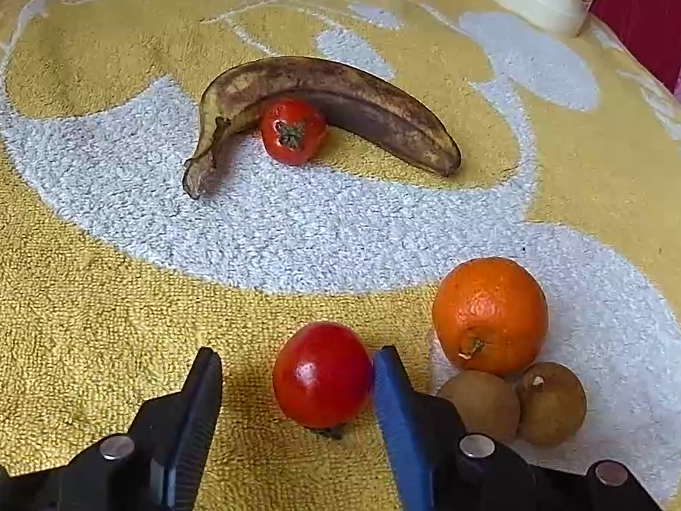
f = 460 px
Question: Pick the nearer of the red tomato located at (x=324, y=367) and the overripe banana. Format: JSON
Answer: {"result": "red tomato"}

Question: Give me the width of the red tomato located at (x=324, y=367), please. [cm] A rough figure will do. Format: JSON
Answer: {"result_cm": 3}

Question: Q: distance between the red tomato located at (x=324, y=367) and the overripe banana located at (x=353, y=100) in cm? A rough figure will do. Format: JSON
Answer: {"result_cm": 13}

